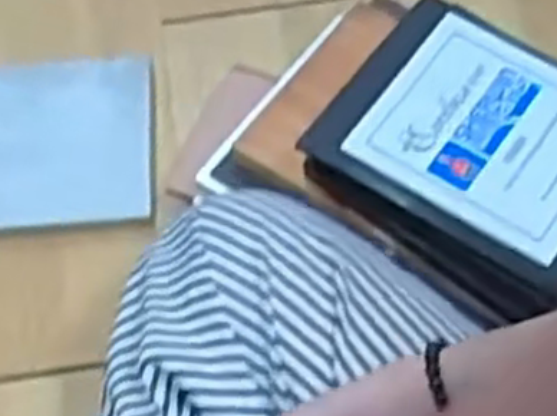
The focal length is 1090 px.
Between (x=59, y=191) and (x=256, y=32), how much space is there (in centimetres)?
22.2

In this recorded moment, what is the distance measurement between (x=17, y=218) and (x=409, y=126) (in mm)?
312

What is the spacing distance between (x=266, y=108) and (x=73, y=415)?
0.254 m

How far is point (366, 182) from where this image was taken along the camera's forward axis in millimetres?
686

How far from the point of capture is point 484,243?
2.142 feet

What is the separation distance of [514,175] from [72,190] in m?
0.338

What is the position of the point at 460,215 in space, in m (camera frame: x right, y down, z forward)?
(0.111, 0.005, 0.664)

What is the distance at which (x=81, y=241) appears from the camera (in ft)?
2.668

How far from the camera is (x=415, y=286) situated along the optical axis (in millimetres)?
646

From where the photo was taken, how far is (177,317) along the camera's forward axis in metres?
0.627

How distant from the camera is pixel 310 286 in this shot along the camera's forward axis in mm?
627

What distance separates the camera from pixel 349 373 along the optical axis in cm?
59.2

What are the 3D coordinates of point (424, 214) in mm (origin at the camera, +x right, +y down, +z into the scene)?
(90, 4, 669)

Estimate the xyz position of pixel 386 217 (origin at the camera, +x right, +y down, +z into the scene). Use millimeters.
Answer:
(68, 6, 680)

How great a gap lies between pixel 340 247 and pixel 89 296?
225mm

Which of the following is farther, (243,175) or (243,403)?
(243,175)

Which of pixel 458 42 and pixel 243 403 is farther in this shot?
pixel 458 42

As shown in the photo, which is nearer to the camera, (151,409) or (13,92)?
(151,409)

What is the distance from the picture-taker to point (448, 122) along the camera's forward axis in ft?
2.296

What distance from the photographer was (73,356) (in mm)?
777

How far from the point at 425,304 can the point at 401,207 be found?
0.072 m

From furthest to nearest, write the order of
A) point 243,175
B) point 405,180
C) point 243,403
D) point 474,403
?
point 243,175 → point 405,180 → point 243,403 → point 474,403

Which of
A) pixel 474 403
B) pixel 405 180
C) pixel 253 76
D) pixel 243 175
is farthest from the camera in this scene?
pixel 253 76
